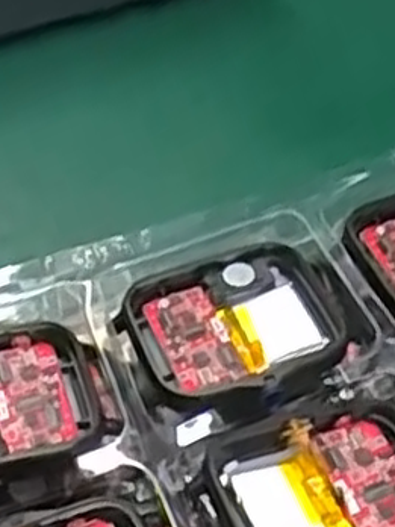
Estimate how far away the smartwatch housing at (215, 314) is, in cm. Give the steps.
Edge pixels: (137, 364), (339, 305)
Physical span ≈ 4.6 cm
Span in the image = √((339 - 137)² + (364 - 305)²) = 210 px
Focal length ≈ 970 px
Depth = focal length · physical span / span in the image = 970 · 4.6 / 210 = 21.2 cm
